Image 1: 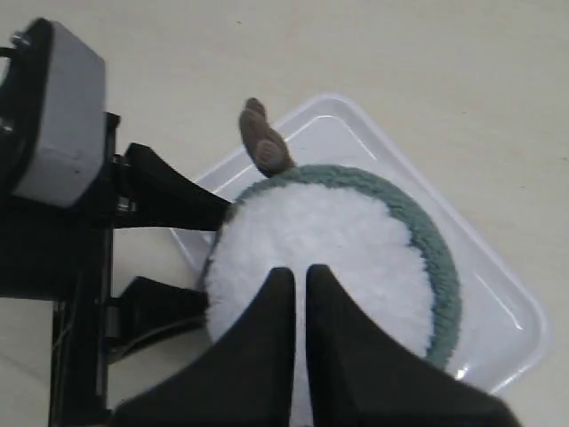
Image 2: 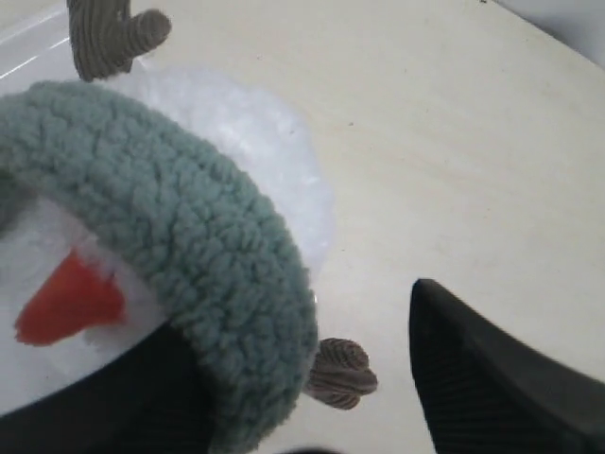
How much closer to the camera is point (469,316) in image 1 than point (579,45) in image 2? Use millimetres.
149 millimeters

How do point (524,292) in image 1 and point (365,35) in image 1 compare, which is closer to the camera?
point (524,292) in image 1

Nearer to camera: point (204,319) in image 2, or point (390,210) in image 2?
point (204,319) in image 2

